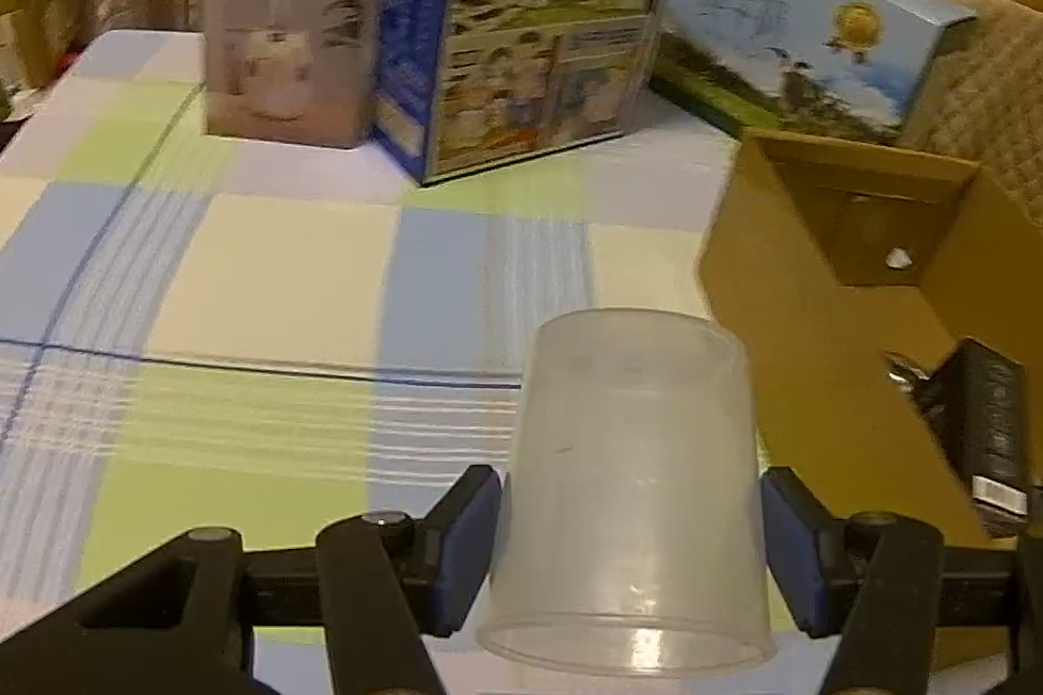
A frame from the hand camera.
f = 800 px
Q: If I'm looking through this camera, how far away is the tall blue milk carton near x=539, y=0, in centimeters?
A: about 56.7 cm
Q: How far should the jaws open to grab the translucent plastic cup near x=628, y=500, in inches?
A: about 1.7 in
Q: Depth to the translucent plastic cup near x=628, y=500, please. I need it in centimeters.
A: about 12.6 cm
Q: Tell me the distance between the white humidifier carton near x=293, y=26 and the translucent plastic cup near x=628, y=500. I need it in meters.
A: about 0.545 m
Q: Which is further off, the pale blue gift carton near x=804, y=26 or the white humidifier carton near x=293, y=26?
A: the pale blue gift carton
